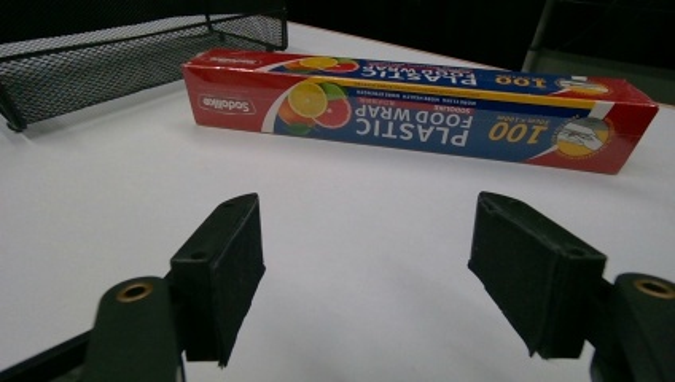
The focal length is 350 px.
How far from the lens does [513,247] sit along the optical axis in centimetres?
8.3

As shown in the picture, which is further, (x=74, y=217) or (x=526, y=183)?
(x=526, y=183)

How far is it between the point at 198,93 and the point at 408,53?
311 mm

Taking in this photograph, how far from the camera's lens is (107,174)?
9.84 inches

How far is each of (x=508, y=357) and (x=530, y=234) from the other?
0.351ft

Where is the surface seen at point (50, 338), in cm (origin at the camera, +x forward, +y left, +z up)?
(15.4, 12.8, -6.6)

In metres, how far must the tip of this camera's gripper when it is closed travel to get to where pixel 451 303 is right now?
0.094

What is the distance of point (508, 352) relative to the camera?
0.157 metres

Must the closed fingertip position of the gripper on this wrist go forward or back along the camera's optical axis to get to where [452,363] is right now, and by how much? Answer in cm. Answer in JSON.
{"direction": "forward", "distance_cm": 3.9}

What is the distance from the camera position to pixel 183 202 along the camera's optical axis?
0.228 metres

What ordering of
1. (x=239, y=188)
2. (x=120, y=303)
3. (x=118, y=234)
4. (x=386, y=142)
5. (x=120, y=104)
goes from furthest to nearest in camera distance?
1. (x=120, y=104)
2. (x=386, y=142)
3. (x=239, y=188)
4. (x=118, y=234)
5. (x=120, y=303)

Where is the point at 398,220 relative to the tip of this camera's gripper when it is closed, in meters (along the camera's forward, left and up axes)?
(0.109, -0.031, -0.010)

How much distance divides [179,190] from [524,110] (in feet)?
0.827

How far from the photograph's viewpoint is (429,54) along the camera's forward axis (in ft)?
1.578

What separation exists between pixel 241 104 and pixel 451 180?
0.180 metres

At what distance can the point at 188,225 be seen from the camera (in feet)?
0.696

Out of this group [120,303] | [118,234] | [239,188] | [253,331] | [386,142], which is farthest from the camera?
[386,142]

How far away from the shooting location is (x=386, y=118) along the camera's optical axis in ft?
0.890

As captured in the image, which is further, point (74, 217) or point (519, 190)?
point (519, 190)

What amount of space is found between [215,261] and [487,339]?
145 mm

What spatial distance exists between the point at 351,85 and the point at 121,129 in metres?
0.205

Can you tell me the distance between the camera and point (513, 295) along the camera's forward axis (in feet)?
0.275

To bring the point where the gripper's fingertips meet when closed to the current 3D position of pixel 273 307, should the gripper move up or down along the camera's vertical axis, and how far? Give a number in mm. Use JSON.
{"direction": "down", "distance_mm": 49}

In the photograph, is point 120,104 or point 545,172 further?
point 120,104

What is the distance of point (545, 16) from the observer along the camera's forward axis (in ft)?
4.861

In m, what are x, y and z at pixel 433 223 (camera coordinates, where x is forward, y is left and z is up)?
(0.220, -0.062, -0.020)

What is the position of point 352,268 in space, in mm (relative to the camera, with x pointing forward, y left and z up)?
(191, -9, -42)
